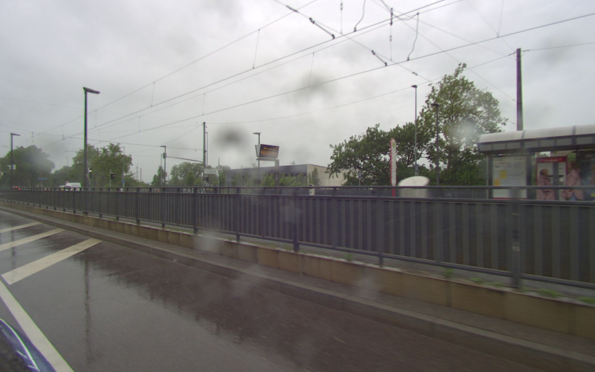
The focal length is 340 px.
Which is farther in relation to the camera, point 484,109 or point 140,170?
point 140,170

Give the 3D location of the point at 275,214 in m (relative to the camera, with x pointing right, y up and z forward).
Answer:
(-0.36, -0.45, 5.46)

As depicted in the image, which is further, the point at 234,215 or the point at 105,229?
the point at 105,229

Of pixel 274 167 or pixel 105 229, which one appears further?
pixel 274 167

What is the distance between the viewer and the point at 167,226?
8.16m

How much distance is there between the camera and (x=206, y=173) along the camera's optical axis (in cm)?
5054

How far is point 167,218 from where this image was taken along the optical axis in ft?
25.8

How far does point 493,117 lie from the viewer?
2708 centimetres

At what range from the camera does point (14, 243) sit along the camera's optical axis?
887 cm

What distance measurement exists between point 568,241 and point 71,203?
14931 millimetres

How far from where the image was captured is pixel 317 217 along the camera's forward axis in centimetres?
486

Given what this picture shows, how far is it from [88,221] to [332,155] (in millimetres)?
26378

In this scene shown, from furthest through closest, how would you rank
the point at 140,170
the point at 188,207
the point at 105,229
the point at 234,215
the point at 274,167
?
1. the point at 140,170
2. the point at 274,167
3. the point at 105,229
4. the point at 188,207
5. the point at 234,215

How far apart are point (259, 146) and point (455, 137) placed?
17.1 metres

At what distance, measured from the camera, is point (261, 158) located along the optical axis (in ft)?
68.5

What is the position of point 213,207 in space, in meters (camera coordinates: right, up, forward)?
(-1.63, -0.40, 6.53)

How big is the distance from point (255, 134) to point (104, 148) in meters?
68.0

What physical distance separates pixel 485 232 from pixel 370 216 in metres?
1.31

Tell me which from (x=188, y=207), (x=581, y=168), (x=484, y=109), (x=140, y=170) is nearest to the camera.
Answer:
(x=188, y=207)

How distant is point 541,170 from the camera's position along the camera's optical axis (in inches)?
488

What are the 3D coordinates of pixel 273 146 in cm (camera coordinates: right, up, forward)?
(-153, 246, 2128)

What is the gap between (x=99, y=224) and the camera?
1029 cm

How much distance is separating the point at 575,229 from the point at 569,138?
10.2 meters
